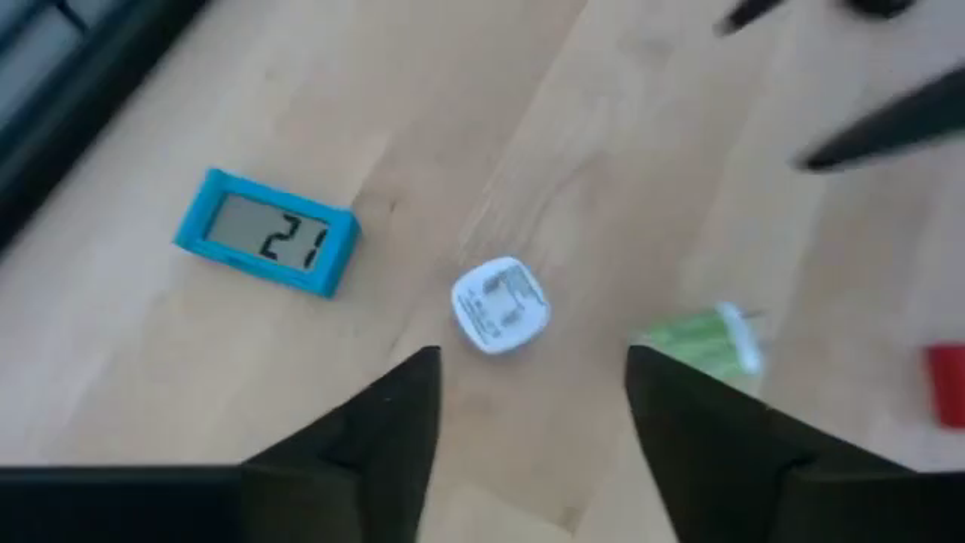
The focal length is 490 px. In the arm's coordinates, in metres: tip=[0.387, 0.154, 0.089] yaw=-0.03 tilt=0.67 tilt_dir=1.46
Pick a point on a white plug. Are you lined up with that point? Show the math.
White plug: pixel (501, 306)
Going straight down, the gripper lands at: (498, 395)
Gap right in the picture ≈ -0.001 m
Gap up in the picture ≈ 0.027 m
Picture right, in the arm's axes = (cos(yaw), sin(yaw)) = (cos(-0.03), sin(-0.03)) = (1.000, -0.030)
Picture up, in the arm's axes = (-sin(yaw), cos(yaw)) = (0.030, 1.000)
Move = gap right × picture right + gap up × picture up = -0.001 × (1.000, -0.030) + 0.027 × (0.030, 1.000) = (0.000, 0.027) m
Target = tip + move = (0.387, 0.154) + (0.000, 0.027) = (0.387, 0.181) m
Length of the move = √(0.000² + 0.027²) = 0.027 m
Lined up (within 0.02 m)? 0.027 ≥ 0.02, so no
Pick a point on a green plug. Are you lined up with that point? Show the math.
Green plug: pixel (700, 340)
Going straight down, the gripper lands at: (498, 395)
Gap right in the picture ≈ 0.070 m
Gap up in the picture ≈ 0.016 m
Picture right, in the arm's axes = (cos(yaw), sin(yaw)) = (cos(-0.03), sin(-0.03)) = (1.000, -0.030)
Picture up, in the arm's axes = (-sin(yaw), cos(yaw)) = (0.030, 1.000)
Move = gap right × picture right + gap up × picture up = 0.070 × (1.000, -0.030) + 0.016 × (0.030, 1.000) = (0.070, 0.014) m
Target = tip + move = (0.387, 0.154) + (0.070, 0.014) = (0.457, 0.168) m
Length of the move = √(0.070² + 0.014²) = 0.071 m
Lined up (within 0.02 m)? 0.071 ≥ 0.02, so no
